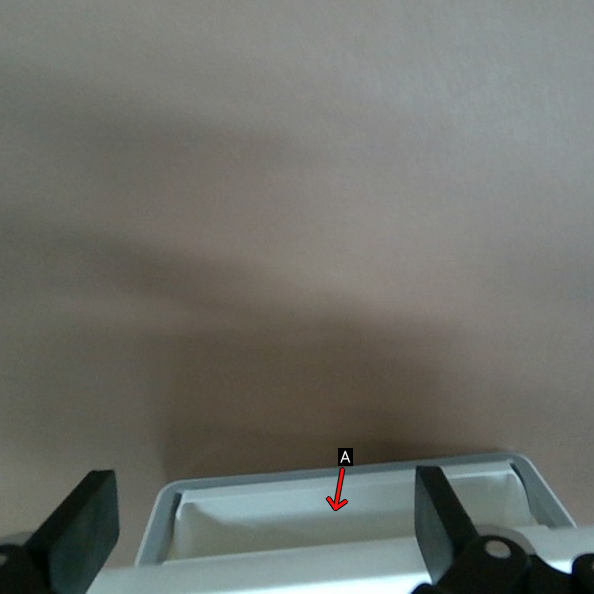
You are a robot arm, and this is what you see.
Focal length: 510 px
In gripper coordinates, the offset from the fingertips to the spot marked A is 4cm to the right, 12cm down and 20cm forward.
